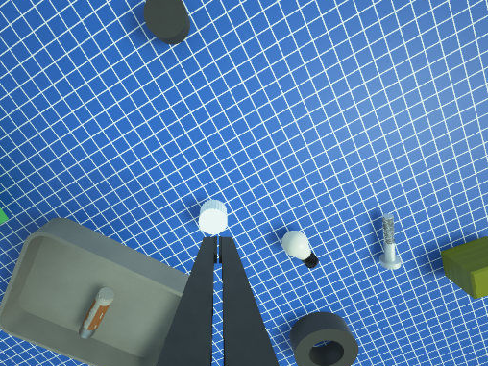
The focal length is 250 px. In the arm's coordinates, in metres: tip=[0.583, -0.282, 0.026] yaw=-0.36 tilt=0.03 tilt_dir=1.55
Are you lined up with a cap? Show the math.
Cap: pixel (212, 217)
Spot straight below the gripper: (218, 212)
Offset right in the picture: about -0.005 m
Offset up in the picture: about -0.004 m
Picture right, in the arm's axes = (cos(yaw), sin(yaw)) = (cos(-0.36), sin(-0.36)) = (0.936, -0.352)
Picture up, in the arm's axes = (-sin(yaw), cos(yaw)) = (0.352, 0.936)
Move = offset right * picture right + offset up * picture up = -0.005 * (0.936, -0.352) + (-0.004) * (0.352, 0.936) = (-0.006, -0.002) m
Target = tip + move = (0.583, -0.282) + (-0.006, -0.002) = (0.577, -0.284) m
Distance to move = sqrt((-0.006)^2 + (-0.002)^2) = 0.006 m
Lined up (within 0.02 m)? 0.006 < 0.02, so yes
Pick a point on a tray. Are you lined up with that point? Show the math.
Tray: pixel (70, 287)
Spot straight below the gripper: (218, 212)
Offset right in the picture: about -0.133 m
Offset up in the picture: about -0.083 m
Picture right, in the arm's axes = (cos(yaw), sin(yaw)) = (cos(-0.36), sin(-0.36)) = (0.936, -0.352)
Picture up, in the arm's axes = (-sin(yaw), cos(yaw)) = (0.352, 0.936)
Move = offset right * picture right + offset up * picture up = -0.133 * (0.936, -0.352) + (-0.083) * (0.352, 0.936) = (-0.154, -0.031) m
Target = tip + move = (0.583, -0.282) + (-0.154, -0.031) = (0.429, -0.313) m
Distance to move = sqrt((-0.154)^2 + (-0.031)^2) = 0.157 m
Lined up (within 0.02 m)? 0.157 >= 0.02, so no
